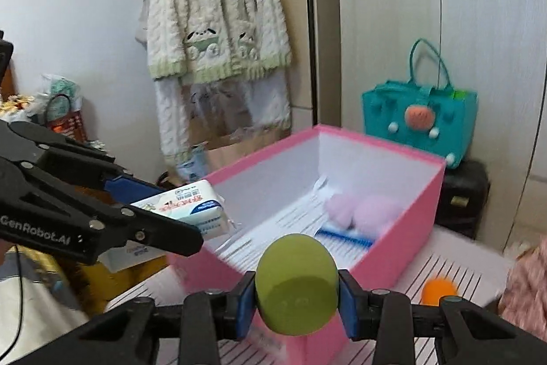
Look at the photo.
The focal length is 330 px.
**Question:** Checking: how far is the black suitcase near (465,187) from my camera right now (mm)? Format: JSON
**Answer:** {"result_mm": 830}

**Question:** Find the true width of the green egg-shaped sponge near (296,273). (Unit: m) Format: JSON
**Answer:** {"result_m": 0.03}

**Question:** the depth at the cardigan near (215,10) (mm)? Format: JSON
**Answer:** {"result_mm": 973}

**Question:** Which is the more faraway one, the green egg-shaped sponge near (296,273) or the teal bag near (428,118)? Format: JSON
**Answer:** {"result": "teal bag"}

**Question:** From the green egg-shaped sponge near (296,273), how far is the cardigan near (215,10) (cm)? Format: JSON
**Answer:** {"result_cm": 114}

